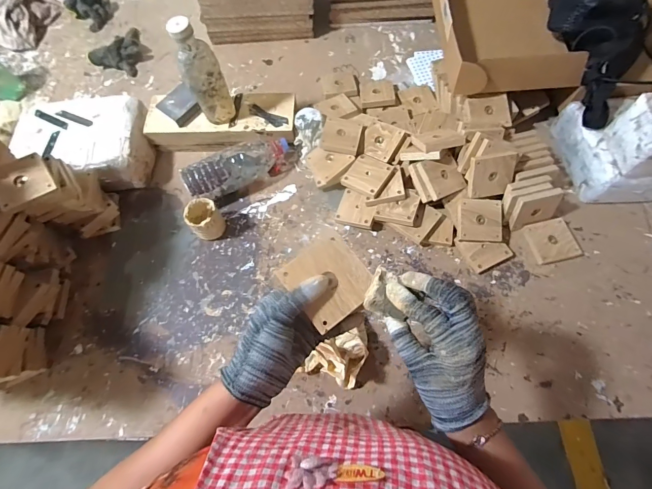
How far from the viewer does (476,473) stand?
26.8 centimetres

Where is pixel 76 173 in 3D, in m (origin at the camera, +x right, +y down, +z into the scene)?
(-0.468, -0.134, 0.645)

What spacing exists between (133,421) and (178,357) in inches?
4.64

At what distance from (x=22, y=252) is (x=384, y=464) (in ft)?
2.271

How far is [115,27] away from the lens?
976 mm

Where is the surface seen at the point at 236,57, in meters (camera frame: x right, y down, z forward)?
(-0.245, -0.510, 0.934)

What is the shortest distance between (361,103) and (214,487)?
31.30 inches

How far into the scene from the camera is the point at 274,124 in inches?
29.81

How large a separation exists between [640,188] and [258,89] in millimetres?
873

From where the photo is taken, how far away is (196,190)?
709 mm

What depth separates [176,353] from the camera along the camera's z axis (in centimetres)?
63.3

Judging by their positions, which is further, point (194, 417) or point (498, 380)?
point (498, 380)

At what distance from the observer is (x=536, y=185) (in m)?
0.666

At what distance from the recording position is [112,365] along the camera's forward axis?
0.625 m

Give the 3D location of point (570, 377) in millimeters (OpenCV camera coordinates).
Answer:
(427, 232, 599)

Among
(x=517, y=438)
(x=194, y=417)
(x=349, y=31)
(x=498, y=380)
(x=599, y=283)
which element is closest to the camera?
(x=194, y=417)

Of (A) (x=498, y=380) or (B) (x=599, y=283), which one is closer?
(A) (x=498, y=380)

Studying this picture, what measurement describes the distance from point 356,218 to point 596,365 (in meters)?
0.507

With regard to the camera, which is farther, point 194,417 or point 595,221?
point 595,221

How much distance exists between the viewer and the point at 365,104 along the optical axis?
82.5cm

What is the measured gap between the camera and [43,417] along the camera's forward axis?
0.589 metres

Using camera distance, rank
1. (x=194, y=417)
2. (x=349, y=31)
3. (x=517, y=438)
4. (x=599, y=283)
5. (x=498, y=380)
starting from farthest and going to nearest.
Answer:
1. (x=517, y=438)
2. (x=349, y=31)
3. (x=599, y=283)
4. (x=498, y=380)
5. (x=194, y=417)

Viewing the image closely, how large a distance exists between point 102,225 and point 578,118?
101.3 centimetres
